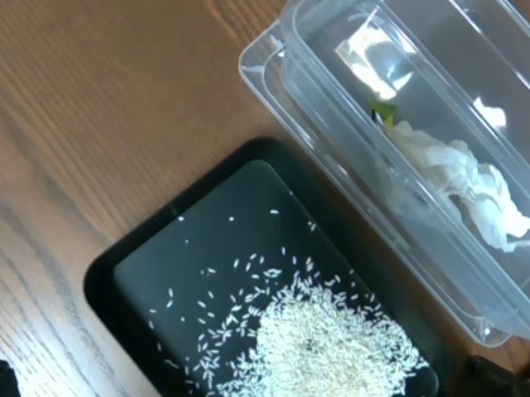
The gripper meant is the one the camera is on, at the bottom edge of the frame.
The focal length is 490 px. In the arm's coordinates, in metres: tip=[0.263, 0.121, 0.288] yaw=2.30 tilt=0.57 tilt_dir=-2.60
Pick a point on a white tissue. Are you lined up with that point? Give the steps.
White tissue: pixel (463, 179)
Spot straight below the gripper: (183, 294)
Error right in the picture ~ 0.203 m
Error up in the picture ~ 0.088 m
Picture right, in the arm's axes = (cos(yaw), sin(yaw)) = (cos(2.30), sin(2.30)) = (-0.666, 0.746)
Picture up, in the arm's axes = (-sin(yaw), cos(yaw)) = (-0.746, -0.666)
Move = error right * picture right + error up * picture up = 0.203 * (-0.666, 0.746) + 0.088 * (-0.746, -0.666) = (-0.201, 0.093) m
Goal = tip + move = (0.263, 0.121) + (-0.201, 0.093) = (0.062, 0.214) m
Distance to move = sqrt((-0.201)**2 + 0.093**2) = 0.221 m
Lined up (within 0.02 m)? 0.221 >= 0.02, so no
